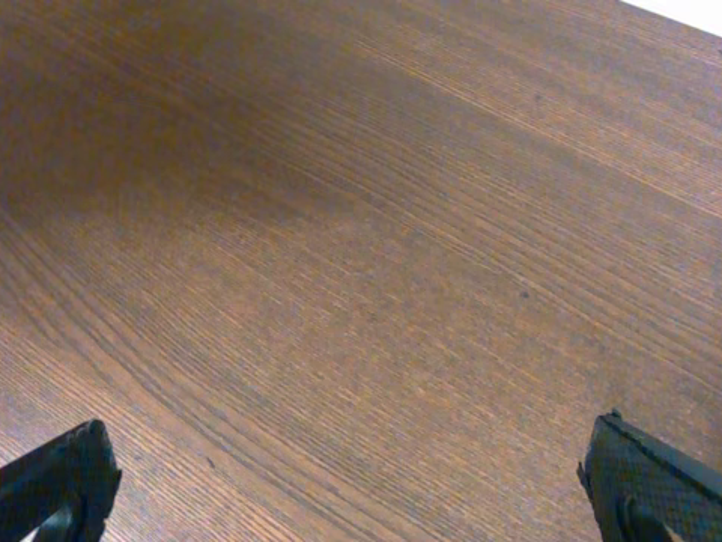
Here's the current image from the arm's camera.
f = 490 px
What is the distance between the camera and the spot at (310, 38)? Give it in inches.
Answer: 14.7
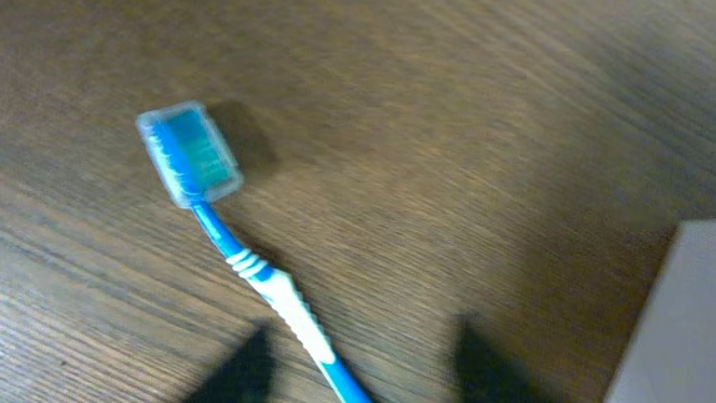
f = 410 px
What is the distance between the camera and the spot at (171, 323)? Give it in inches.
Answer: 5.9
